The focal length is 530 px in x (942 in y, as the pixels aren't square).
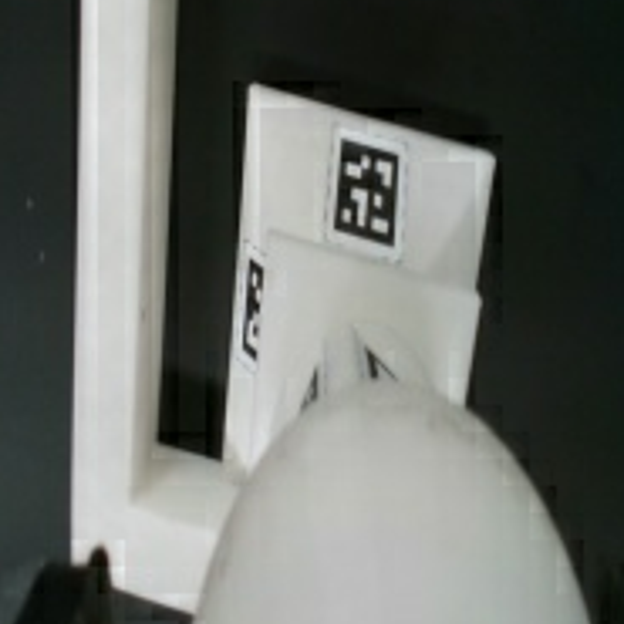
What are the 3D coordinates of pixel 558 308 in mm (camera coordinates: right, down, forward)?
(92, -1, 199)

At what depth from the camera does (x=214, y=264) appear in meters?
0.20

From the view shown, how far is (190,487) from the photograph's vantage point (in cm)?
19.8

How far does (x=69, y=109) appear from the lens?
0.19 metres

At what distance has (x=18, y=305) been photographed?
0.679 ft

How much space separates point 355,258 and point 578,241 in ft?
0.34

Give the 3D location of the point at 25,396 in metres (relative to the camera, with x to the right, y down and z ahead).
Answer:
(-0.113, 0.019, 0.213)

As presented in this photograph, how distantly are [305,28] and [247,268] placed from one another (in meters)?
0.05

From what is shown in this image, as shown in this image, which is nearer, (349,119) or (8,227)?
(349,119)

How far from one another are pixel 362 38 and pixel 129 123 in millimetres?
79

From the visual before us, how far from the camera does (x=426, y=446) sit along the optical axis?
0.07 m

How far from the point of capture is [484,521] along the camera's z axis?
6.5cm

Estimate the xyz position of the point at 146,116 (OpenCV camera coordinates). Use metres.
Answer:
(-0.051, -0.034, 0.165)

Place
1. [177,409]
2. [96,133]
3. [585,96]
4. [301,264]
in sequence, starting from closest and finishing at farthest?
1. [301,264]
2. [96,133]
3. [585,96]
4. [177,409]

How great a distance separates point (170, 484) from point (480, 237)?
12.2cm

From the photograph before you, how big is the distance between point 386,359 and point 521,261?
9.3 cm

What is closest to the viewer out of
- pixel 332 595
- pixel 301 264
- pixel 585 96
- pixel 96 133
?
pixel 332 595

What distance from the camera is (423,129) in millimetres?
190

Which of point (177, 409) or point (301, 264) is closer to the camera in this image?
point (301, 264)

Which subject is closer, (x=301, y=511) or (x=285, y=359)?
(x=301, y=511)

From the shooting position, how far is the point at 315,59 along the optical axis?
18.8cm

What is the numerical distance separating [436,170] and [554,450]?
8.3 centimetres

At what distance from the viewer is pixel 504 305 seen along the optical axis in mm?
199
